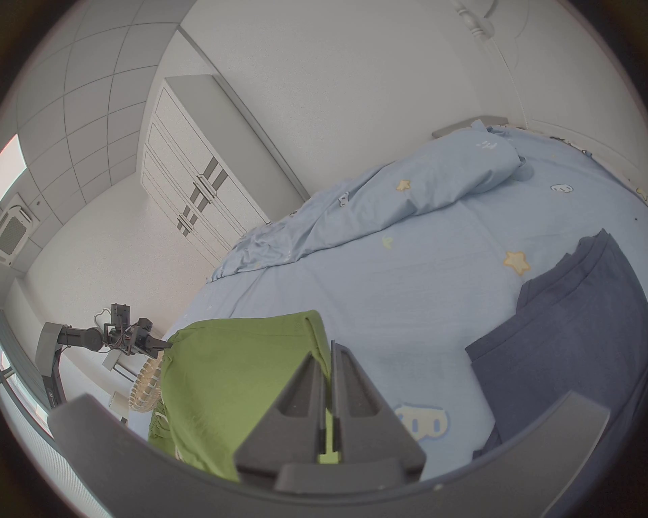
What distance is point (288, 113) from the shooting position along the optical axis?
1122 mm

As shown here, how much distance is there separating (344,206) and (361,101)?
1063 millimetres

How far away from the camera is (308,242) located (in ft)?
1.591

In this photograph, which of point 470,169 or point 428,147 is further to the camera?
point 428,147

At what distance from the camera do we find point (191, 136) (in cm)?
93.1

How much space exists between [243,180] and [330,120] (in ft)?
2.569

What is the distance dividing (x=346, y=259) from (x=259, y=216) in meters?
1.108

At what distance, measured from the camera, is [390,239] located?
330 mm

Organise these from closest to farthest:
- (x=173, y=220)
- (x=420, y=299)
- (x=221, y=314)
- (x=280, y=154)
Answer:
(x=420, y=299)
(x=221, y=314)
(x=280, y=154)
(x=173, y=220)

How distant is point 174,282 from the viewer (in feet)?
6.461

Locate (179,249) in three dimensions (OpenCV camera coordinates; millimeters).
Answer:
(-1941, -138, 1961)

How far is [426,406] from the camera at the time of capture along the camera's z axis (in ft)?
0.366

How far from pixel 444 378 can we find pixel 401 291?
12.6 centimetres

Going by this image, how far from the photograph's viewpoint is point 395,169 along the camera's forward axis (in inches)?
16.50

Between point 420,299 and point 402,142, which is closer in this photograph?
point 420,299

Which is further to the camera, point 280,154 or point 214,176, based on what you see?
point 280,154

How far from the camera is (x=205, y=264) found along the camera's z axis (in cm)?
218.1

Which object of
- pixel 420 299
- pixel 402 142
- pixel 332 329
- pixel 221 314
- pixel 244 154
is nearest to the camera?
pixel 420 299

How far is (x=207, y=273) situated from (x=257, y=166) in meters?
1.736

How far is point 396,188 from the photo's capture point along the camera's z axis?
1.179ft

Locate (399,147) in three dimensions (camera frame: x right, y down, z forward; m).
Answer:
(0.541, -0.791, 1.053)

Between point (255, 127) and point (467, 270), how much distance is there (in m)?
1.762

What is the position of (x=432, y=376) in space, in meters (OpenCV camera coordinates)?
(0.104, 0.111, 0.129)
